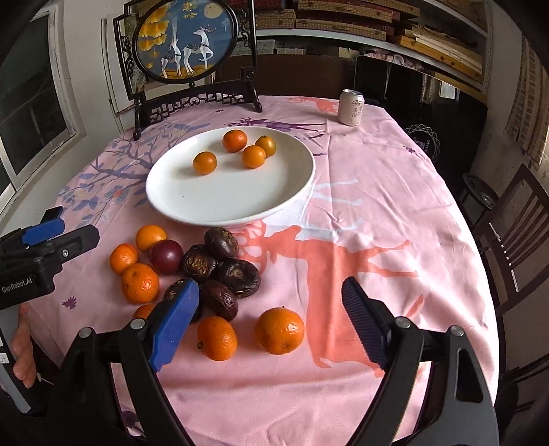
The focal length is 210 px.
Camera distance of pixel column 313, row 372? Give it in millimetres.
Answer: about 145 mm
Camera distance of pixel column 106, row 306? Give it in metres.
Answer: about 0.177 m
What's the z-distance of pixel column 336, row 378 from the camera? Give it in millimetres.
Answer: about 134 mm
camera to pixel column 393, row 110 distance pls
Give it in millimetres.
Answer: about 2020 mm
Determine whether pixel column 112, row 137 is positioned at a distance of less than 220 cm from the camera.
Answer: yes
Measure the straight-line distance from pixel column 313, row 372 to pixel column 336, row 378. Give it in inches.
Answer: about 0.8 in
